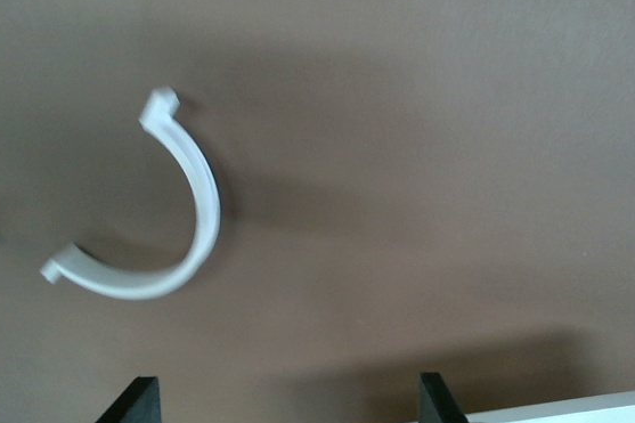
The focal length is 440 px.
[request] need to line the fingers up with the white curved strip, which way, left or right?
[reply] Left.
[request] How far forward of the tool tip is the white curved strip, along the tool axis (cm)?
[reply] ~19.9 cm.
